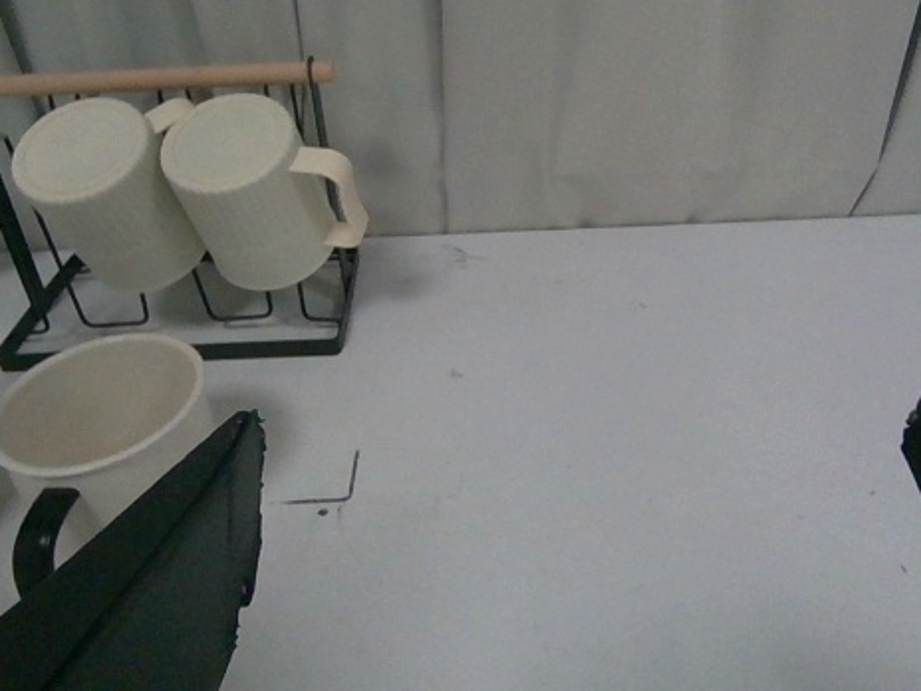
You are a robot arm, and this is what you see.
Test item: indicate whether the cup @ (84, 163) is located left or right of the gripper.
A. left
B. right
A.

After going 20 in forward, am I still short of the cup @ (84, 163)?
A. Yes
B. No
B.

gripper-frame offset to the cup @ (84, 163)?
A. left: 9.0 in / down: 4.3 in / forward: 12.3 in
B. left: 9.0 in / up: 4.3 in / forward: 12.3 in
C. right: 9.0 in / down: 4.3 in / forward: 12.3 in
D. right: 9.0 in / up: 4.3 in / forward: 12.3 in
A.

